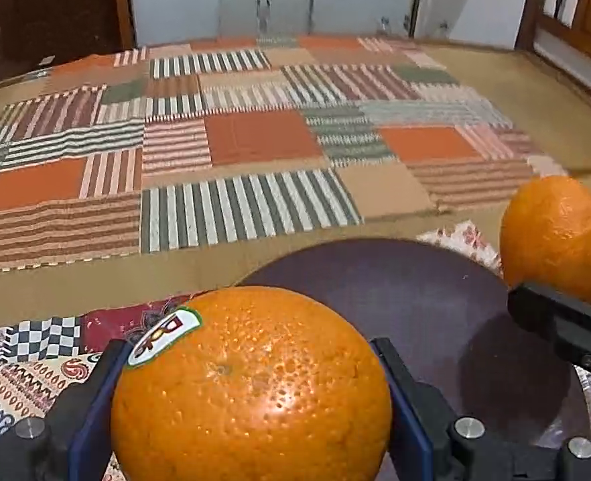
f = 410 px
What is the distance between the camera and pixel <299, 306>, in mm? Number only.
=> 98
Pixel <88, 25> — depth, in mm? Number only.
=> 1980
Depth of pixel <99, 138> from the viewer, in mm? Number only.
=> 664
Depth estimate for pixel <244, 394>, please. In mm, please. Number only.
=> 75
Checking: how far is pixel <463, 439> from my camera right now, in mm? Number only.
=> 72
